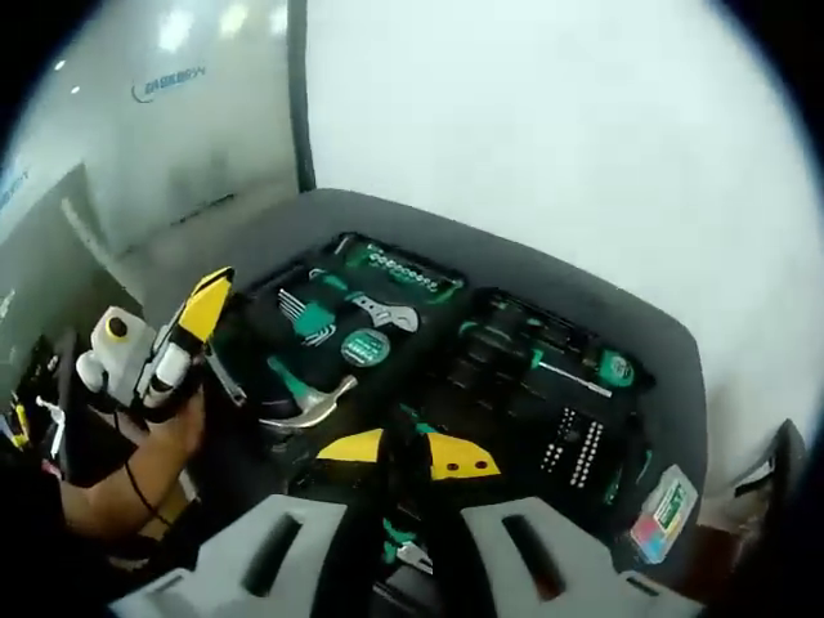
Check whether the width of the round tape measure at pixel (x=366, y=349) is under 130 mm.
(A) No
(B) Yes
(B) Yes

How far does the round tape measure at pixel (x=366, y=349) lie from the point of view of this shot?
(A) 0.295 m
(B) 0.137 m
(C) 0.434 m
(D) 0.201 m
(A) 0.295 m

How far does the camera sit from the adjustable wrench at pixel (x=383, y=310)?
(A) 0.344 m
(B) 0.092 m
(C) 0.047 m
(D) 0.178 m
(A) 0.344 m

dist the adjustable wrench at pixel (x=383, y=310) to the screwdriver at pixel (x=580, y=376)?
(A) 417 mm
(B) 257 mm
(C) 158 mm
(B) 257 mm

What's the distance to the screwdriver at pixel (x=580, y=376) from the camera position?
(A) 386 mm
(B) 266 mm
(B) 266 mm

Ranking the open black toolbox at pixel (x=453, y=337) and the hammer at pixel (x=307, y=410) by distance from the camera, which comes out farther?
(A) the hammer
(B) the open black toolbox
(B) the open black toolbox

